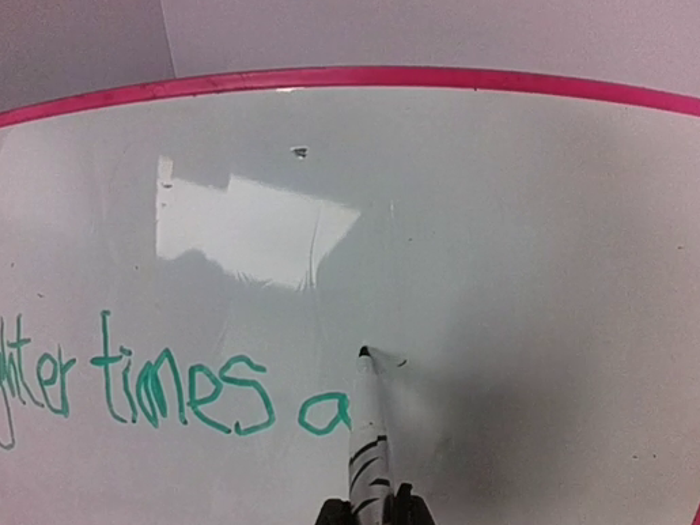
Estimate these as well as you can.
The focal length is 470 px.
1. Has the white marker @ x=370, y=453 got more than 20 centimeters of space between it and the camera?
No
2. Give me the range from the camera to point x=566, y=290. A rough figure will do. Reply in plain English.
Roughly 13 centimeters.
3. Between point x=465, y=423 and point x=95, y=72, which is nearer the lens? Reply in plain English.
The closer one is point x=465, y=423.
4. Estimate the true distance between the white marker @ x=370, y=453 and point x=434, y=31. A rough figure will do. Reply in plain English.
Roughly 52 centimeters.
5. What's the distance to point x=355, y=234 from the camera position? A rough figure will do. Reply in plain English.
Close to 13 centimeters.
